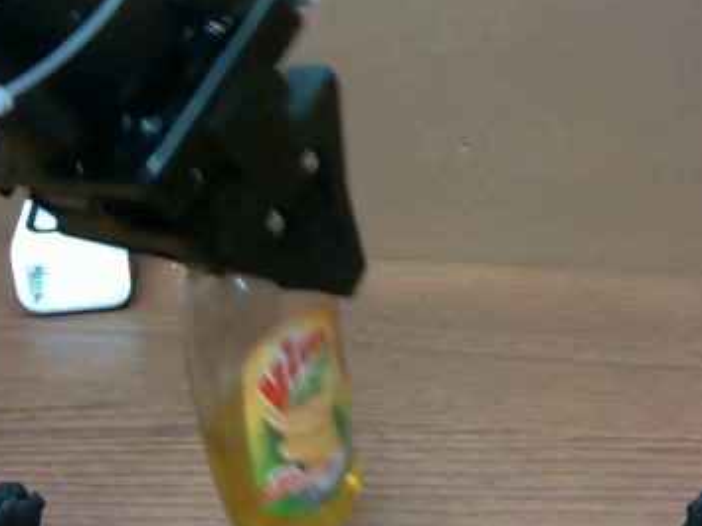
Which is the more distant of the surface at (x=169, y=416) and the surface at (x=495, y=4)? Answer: surface at (x=495, y=4)
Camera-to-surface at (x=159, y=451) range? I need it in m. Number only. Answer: 0.381
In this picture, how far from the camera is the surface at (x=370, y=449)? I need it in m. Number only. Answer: 0.379
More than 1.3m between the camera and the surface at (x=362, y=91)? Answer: no
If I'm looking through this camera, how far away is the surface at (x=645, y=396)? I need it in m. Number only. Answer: 0.423
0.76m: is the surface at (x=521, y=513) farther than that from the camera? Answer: no
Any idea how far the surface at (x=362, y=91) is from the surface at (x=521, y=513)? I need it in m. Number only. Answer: 0.384
